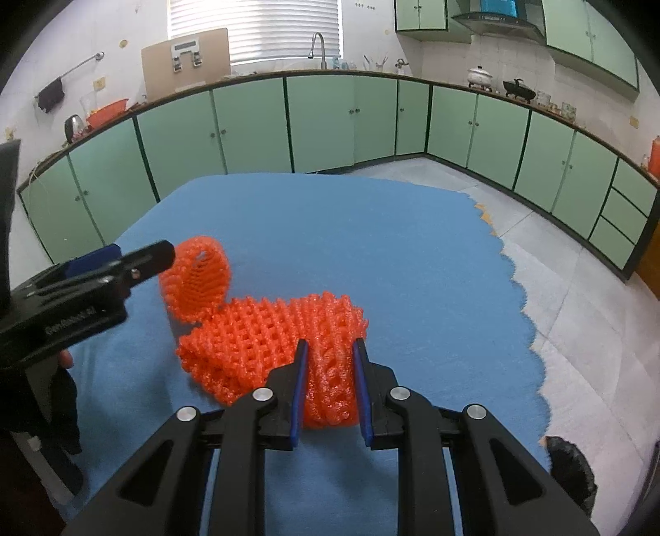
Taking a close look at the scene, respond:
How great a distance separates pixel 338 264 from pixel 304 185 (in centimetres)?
19.4

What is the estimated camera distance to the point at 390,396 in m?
0.075

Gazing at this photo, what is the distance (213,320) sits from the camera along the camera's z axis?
14.2cm

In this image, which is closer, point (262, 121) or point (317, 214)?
point (317, 214)

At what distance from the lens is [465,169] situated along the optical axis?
1780 millimetres

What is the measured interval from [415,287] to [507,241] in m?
1.261

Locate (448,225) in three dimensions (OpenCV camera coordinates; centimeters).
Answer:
(13.5, -6.4, 26.6)

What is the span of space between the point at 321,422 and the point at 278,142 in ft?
5.138

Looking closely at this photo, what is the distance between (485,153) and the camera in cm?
153.5

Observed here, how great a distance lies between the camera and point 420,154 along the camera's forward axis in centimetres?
203.9

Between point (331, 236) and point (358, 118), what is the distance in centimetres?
166.2

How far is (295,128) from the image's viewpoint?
1336mm

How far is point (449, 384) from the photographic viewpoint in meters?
0.138

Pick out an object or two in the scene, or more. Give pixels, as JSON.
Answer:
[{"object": "orange foam net", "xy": [268, 342]}, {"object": "grey tiled floor", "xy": [578, 288]}]

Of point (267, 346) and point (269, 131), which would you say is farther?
point (269, 131)

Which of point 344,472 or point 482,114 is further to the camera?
point 482,114

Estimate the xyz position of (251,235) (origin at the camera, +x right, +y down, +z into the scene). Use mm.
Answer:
(-87, -51, 269)

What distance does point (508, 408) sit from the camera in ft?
0.387
